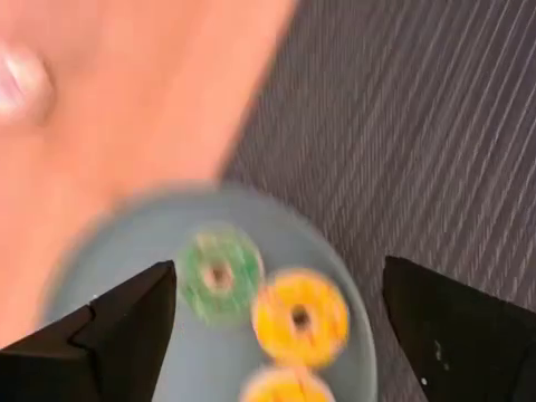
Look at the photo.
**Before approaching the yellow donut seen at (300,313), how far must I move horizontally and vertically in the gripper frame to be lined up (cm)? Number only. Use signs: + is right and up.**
(2, -6)

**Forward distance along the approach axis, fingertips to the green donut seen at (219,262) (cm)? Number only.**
8

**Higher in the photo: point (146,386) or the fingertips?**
the fingertips

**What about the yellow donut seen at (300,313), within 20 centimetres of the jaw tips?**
yep

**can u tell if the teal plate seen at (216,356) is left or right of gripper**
left

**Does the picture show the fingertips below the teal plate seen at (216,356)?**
nope

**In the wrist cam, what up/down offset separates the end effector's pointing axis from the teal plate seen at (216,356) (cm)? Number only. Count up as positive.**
-10

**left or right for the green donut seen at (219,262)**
left

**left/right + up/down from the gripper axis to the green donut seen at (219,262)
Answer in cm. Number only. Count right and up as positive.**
(-2, -4)

